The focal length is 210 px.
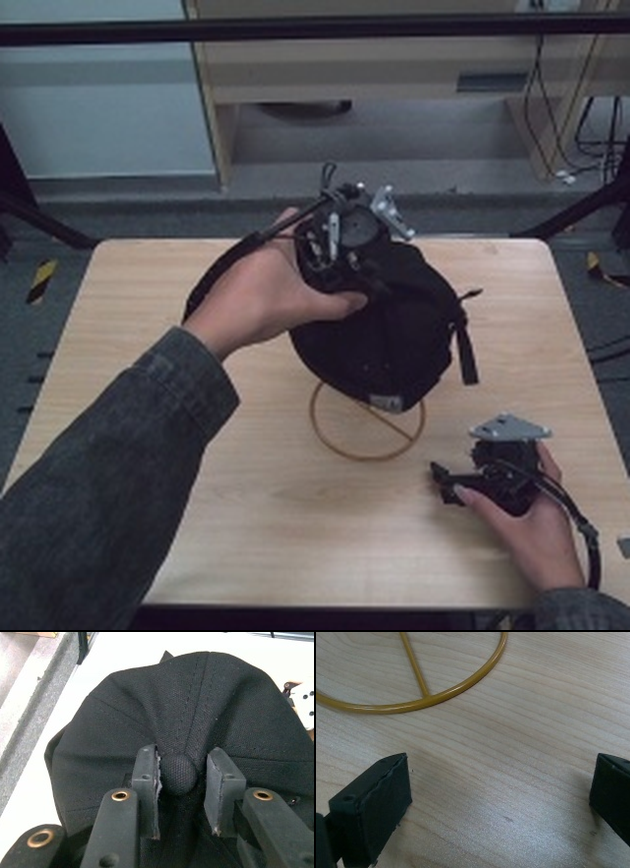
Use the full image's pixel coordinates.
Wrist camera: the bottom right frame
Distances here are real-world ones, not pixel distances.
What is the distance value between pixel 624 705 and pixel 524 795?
0.091m

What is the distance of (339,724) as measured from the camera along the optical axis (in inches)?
5.35

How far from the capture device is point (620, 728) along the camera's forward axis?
0.406 ft

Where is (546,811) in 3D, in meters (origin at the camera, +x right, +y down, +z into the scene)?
(0.036, 0.030, 0.103)

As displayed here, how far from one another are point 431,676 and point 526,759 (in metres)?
0.090

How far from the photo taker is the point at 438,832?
0.102 metres

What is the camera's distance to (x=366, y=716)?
13.8cm

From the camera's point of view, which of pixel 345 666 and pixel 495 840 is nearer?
pixel 495 840

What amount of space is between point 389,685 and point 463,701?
0.055 metres

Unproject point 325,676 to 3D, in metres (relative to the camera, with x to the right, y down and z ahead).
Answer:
(-0.107, -0.053, 0.157)

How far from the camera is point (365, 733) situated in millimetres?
131

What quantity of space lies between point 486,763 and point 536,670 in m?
0.082

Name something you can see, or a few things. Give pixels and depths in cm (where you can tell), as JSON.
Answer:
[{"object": "ring", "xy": [396, 706]}, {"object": "thin rod", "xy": [413, 666], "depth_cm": 15.6}]

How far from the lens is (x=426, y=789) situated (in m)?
0.106

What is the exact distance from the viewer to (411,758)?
0.122 m

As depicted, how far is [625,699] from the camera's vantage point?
0.439 feet
